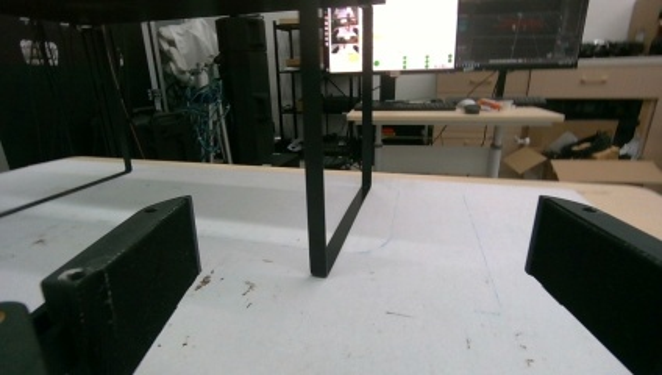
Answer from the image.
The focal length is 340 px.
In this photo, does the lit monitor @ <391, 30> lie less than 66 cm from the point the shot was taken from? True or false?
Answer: False
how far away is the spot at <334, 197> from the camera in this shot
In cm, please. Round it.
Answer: The depth is 38 cm.
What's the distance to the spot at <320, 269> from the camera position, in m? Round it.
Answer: That's 0.23 m.
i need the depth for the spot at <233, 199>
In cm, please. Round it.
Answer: About 39 cm.
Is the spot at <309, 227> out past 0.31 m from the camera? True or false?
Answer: False
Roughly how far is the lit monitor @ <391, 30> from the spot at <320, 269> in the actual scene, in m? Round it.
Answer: Around 1.53 m.
